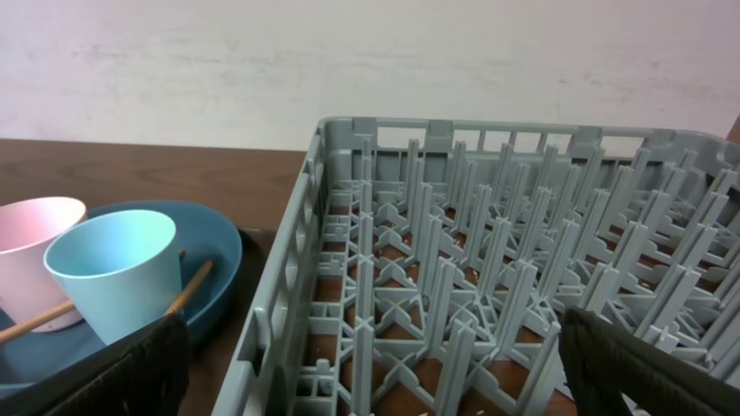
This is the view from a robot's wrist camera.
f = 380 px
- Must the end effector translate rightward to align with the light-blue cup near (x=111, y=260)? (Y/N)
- N.
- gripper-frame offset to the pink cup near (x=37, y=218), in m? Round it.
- Left: 0.26m, down: 0.06m, forward: 0.19m.
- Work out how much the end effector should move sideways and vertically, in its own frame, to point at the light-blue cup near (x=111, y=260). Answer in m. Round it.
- Left: 0.19m, down: 0.08m.
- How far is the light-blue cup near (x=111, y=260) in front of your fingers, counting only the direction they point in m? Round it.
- 0.17m.
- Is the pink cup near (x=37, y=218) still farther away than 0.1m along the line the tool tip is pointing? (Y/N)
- Y.
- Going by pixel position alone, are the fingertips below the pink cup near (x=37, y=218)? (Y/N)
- Y.
